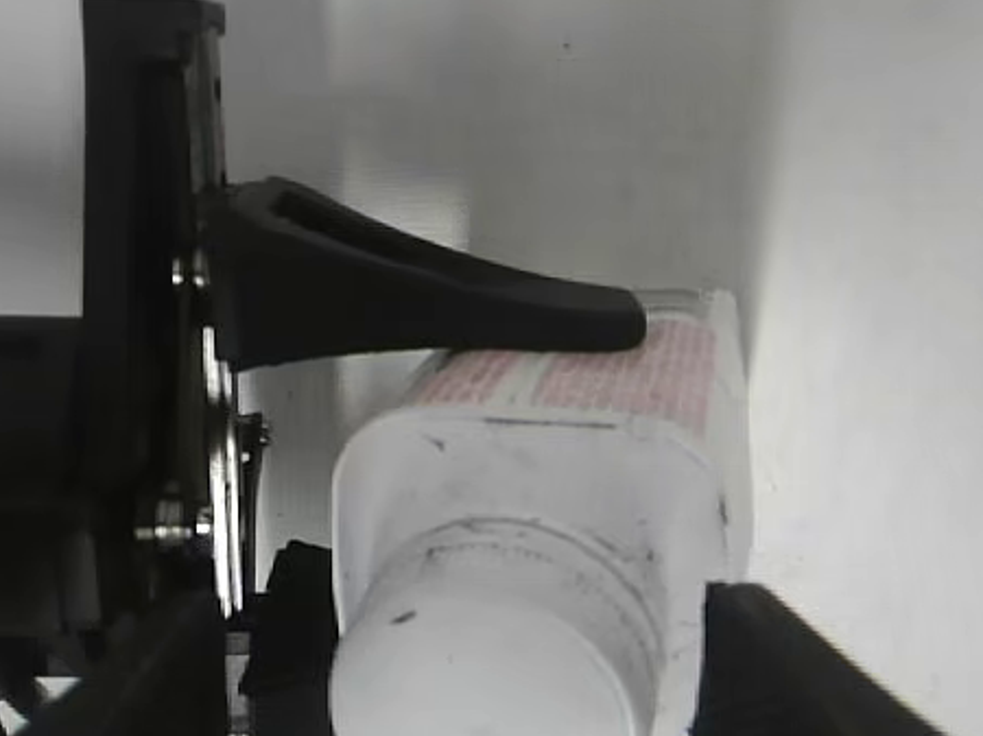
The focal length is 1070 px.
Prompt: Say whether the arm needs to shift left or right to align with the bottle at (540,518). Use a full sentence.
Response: In this image, the bottle at (540,518) sits on the gripper's right.

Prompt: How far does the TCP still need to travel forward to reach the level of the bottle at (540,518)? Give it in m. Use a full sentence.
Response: For the fingertips to be even with the bottle at (540,518), the arm must advance 0.02 meters.

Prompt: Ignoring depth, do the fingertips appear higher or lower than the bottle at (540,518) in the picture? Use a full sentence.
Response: In the picture, the fingertips appear lower than the bottle at (540,518).

